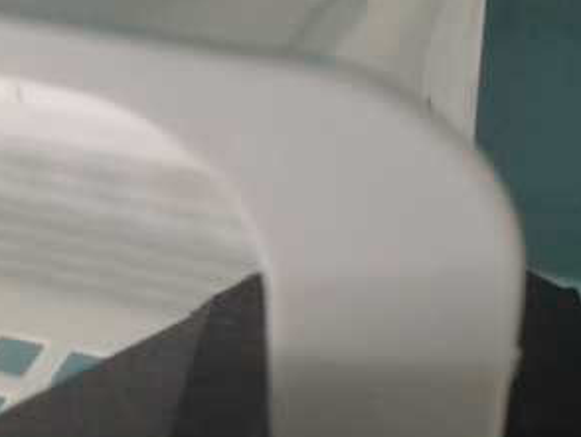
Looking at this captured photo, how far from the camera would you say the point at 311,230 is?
93mm

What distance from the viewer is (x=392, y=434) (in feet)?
0.33

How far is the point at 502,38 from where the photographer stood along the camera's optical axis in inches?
8.61

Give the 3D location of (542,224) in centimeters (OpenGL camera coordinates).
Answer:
(4.6, -0.1, -23.5)

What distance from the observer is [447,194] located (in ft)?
0.29

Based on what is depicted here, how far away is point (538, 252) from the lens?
23.8 cm

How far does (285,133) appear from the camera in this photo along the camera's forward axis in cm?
8.9

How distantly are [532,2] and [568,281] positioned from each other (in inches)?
2.18

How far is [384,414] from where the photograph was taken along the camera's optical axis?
0.327 feet

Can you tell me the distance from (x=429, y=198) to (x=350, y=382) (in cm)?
1.7

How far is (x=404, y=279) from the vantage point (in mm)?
94

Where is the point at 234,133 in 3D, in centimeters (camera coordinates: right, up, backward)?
(-0.4, 0.6, -9.0)

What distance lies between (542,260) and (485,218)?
0.15 metres

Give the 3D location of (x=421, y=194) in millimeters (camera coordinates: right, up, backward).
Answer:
(9, 2, -90)

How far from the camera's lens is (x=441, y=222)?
0.09 m
